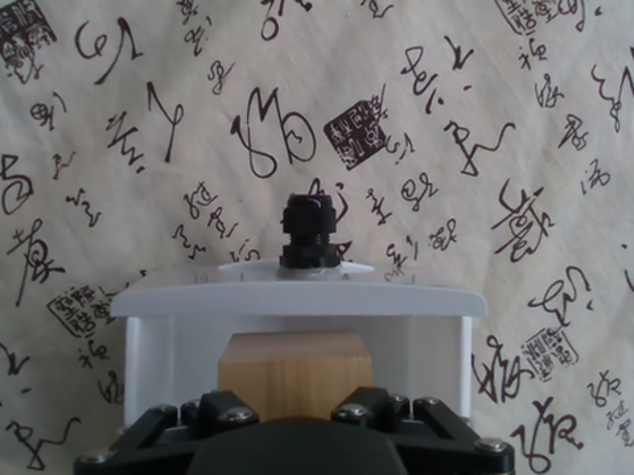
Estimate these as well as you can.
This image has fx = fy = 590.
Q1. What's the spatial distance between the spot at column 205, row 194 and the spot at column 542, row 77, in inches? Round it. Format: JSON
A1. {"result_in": 8}

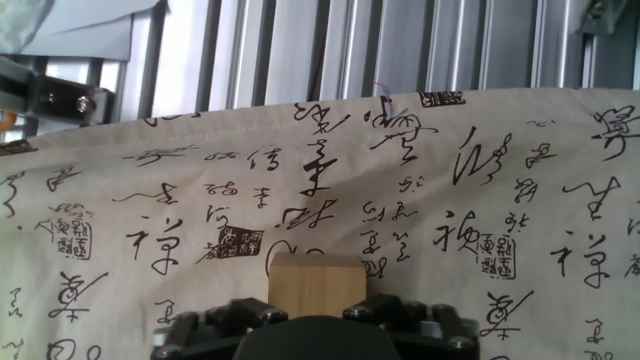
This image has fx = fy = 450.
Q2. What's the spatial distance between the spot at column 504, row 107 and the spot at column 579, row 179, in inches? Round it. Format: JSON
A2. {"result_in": 3}

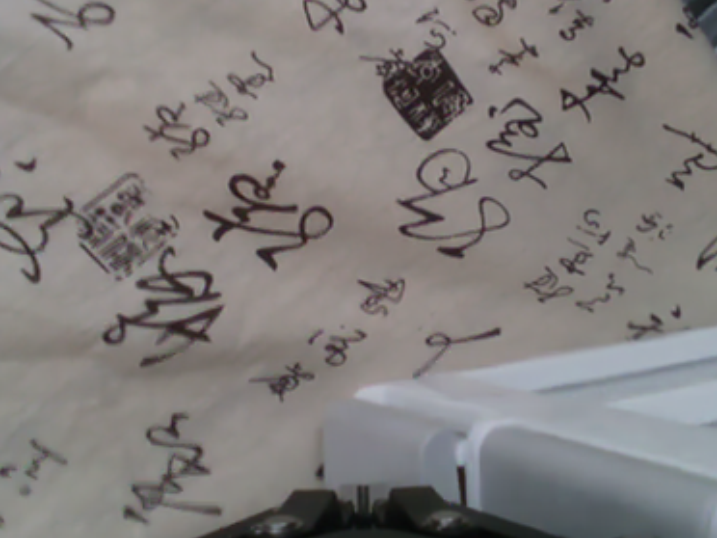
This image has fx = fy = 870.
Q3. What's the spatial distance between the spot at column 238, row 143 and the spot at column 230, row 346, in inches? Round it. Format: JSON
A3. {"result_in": 3}

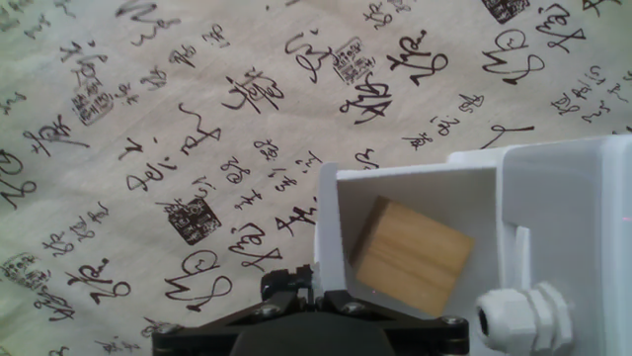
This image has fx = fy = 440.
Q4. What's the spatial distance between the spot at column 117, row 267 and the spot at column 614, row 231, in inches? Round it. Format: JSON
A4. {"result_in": 13}

